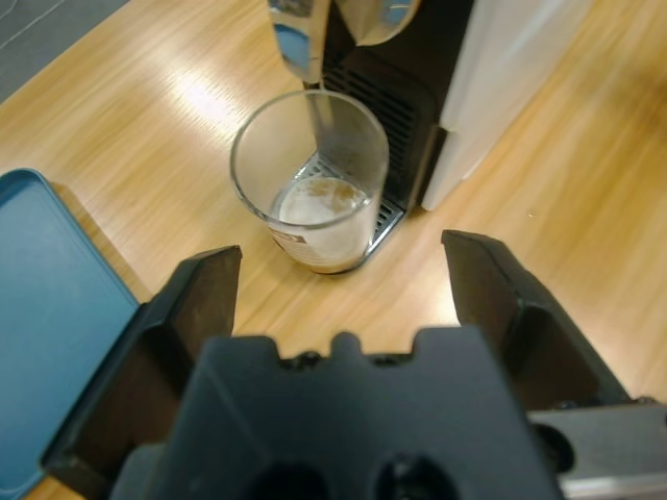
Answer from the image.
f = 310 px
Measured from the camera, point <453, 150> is 17 centimeters away.
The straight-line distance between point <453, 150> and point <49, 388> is 32 centimeters.
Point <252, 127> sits 14 centimeters from the camera.
